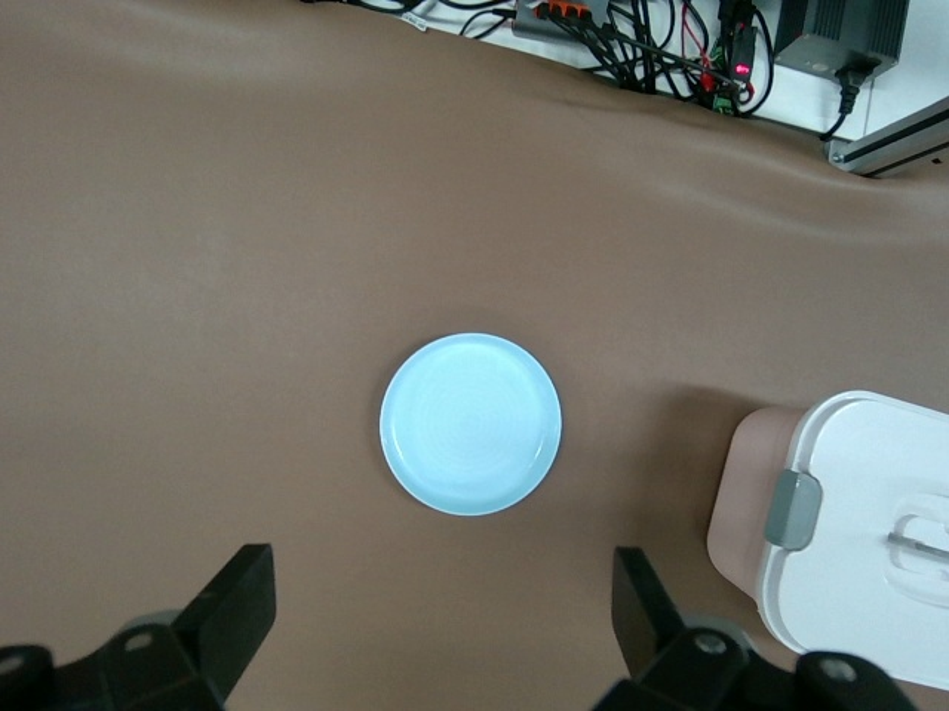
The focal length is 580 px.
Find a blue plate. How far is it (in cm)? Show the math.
Location: (469, 422)
Opposite edges: (380, 424), (561, 424)
Apparent size = 561 − 380 = 181 px
Real size ≈ 18.6 cm
Depth = focal length × real size / apparent size = 580 × 18.6 / 181 = 59.6 cm
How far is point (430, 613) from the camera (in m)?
0.594
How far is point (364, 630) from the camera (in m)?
0.583
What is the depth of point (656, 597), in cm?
12.3
